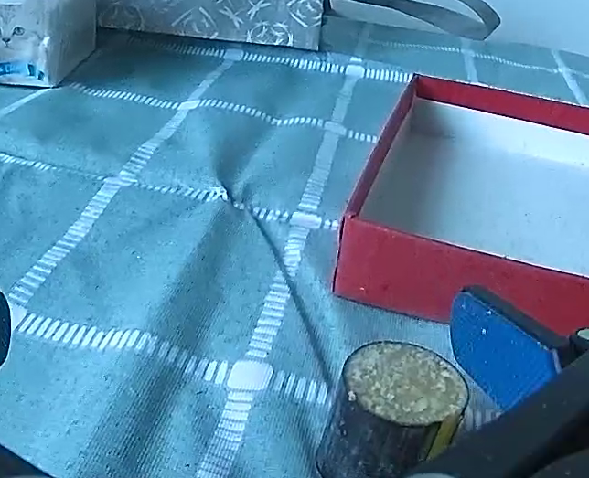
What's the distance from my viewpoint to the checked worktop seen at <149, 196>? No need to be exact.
Roughly 297 mm

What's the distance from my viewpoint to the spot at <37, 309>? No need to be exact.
Roughly 227 mm

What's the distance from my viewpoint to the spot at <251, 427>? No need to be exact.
Roughly 195 mm

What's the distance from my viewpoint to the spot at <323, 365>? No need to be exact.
Roughly 222 mm

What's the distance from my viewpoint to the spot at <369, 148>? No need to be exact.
Roughly 369 mm

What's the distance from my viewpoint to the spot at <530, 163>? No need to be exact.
Roughly 370 mm

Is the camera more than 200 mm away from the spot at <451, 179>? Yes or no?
Yes

